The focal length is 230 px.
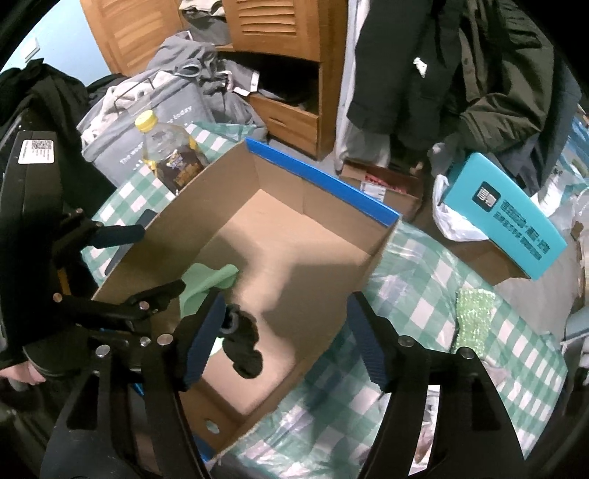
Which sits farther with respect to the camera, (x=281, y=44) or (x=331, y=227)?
(x=281, y=44)

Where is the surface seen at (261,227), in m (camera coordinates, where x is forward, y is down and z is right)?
(0.347, -0.017, -0.037)

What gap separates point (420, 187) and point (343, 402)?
0.63 m

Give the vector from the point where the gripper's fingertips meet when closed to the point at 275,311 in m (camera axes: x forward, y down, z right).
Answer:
(0.157, 0.060, -0.014)

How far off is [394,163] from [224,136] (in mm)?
584

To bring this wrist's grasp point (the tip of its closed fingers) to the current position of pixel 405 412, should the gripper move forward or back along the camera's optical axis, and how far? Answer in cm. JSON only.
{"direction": "back", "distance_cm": 8.6}

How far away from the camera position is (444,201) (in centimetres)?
38.1

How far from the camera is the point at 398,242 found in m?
0.30

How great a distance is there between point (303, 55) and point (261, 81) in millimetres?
370

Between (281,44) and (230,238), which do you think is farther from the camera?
(281,44)

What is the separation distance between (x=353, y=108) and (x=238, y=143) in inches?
12.69

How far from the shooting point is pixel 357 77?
393 millimetres

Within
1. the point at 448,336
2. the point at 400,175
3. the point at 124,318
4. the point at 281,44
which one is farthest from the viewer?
the point at 400,175

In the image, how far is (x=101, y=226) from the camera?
0.472ft

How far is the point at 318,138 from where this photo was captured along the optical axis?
0.76 m

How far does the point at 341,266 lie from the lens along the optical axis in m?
0.30

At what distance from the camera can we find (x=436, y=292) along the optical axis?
0.26m

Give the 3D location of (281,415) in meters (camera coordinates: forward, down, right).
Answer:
(0.215, 0.215, -0.004)

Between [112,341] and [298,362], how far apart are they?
0.731ft

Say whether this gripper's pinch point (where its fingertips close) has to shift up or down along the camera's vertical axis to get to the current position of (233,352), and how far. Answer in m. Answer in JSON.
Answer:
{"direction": "down", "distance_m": 0.096}

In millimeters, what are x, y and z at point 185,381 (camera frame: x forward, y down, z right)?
(61, 49, -34)

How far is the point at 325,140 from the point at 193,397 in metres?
0.86

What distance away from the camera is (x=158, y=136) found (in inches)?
9.66

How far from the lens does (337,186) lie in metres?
0.24

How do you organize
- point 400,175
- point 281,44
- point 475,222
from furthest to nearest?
point 400,175 → point 281,44 → point 475,222

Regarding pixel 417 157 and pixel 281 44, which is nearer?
pixel 281 44

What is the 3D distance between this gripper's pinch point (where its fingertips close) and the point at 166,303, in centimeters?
9.0
